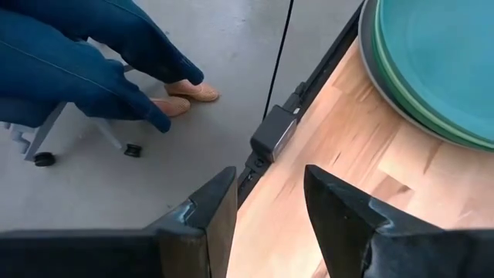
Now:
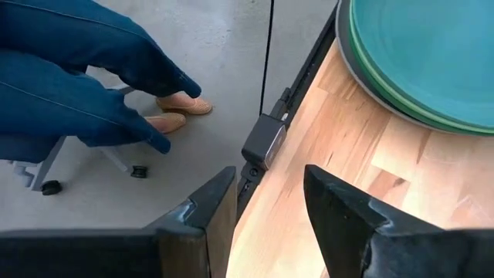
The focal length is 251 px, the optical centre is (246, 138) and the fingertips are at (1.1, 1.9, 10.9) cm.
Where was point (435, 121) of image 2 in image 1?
[448, 132]
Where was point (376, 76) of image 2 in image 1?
[394, 80]
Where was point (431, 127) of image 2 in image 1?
[443, 137]
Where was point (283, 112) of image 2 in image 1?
[296, 106]
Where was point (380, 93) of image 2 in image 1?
[396, 98]
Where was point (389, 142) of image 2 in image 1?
[398, 149]
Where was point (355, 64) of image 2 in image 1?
[374, 66]
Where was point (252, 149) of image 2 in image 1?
[261, 139]
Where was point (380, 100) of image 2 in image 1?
[394, 105]
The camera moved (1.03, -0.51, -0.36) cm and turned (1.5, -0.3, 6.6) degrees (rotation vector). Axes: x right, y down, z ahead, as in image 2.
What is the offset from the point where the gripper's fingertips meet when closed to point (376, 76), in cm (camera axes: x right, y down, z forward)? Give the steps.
Match in image 1: (394, 80)
Lens distortion: small
Corrected for the turn = (394, 80) rotated by (-1.5, 0.3, -6.6) degrees = (388, 70)
Disparity in x = 388 - 376 = 12 px
Pixels from centre = 388 - 246 = 142 px
Depth = (focal length * move right - pixels from centre * move ahead) / disparity = (251 * 1.03 - 142 * (-0.36)) / 12 = (258.53 - (-51.12)) / 12 = 309.65 / 12 = 25.8 cm
Right of the camera = (x - centre x) * depth / focal length = (376 - 246) * 25.8 / 251 = 13.4 cm
Down from the camera = (y - centre y) * depth / focal length = (76 - 138) * 25.8 / 251 = -6.4 cm
Offset = (right, down, depth) - fingertips = (13.4, -6.4, 25.8) - (1.1, 1.9, 10.9) = (12.3, -8.3, 14.9) cm
Is that point where the fingertips would close? no
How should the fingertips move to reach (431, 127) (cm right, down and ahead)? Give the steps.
Match in image 1: (443, 137)
Lens distortion: small
Corrected for the turn = (443, 137) rotated by (-1.5, 0.3, -6.6) degrees = (444, 121)
Disparity in x = 444 - 431 = 13 px
Pixels from centre = 444 - 246 = 198 px
Depth = (focal length * move right - pixels from centre * move ahead) / disparity = (251 * 1.03 - 198 * (-0.36)) / 13 = (258.53 - (-71.28)) / 13 = 329.81 / 13 = 25.4 cm
Right of the camera ~ 19.0 cm
Down from the camera ~ -1.2 cm
Offset = (right, down, depth) - fingertips = (19.0, -1.2, 25.4) - (1.1, 1.9, 10.9) = (17.9, -3.1, 14.5) cm
Is that point where the fingertips would close? no
